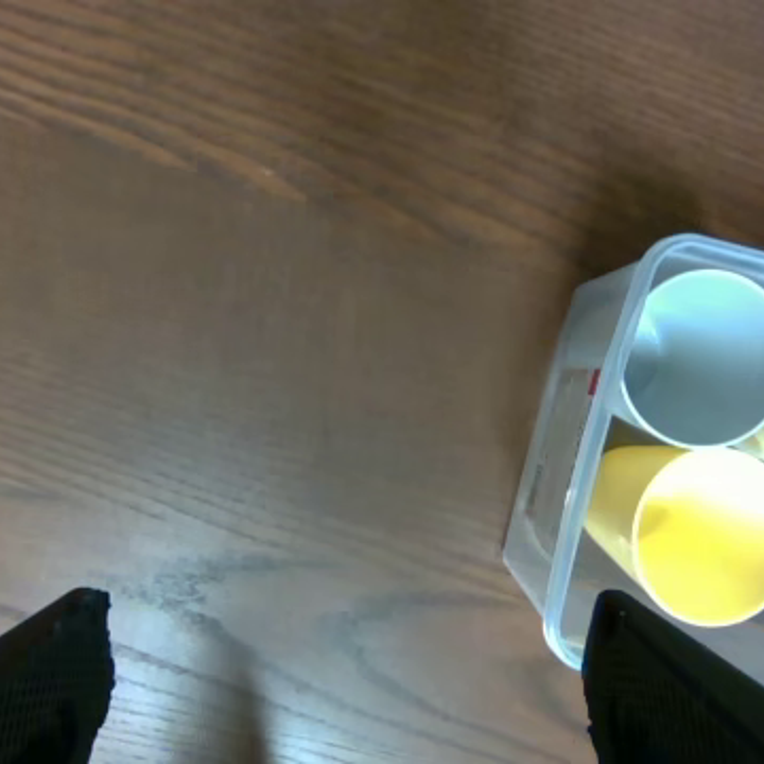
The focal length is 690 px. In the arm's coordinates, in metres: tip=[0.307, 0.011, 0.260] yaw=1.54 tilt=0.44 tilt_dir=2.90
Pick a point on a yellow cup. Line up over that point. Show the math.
Yellow cup: at (695, 523)
Where the gripper would land: (286, 431)
Error right in the picture ≈ 0.191 m
Error up in the picture ≈ -0.037 m
Picture right, in the arm's axes = (cos(yaw), sin(yaw)) = (cos(1.54), sin(1.54)) = (0.031, 1.000)
Picture up, in the arm's axes = (-sin(yaw), cos(yaw)) = (-1.000, 0.031)
Move = error right · picture right + error up · picture up = 0.191 · (0.031, 1.000) + (-0.037) · (-1.000, 0.031) = (0.043, 0.190) m
Target = tip + move = (0.307, 0.011) + (0.043, 0.190) = (0.350, 0.201) m
Distance to move = √(0.043² + 0.190²) = 0.195 m
Already lined up (within 0.02 m)? 0.195 ≥ 0.02, so no
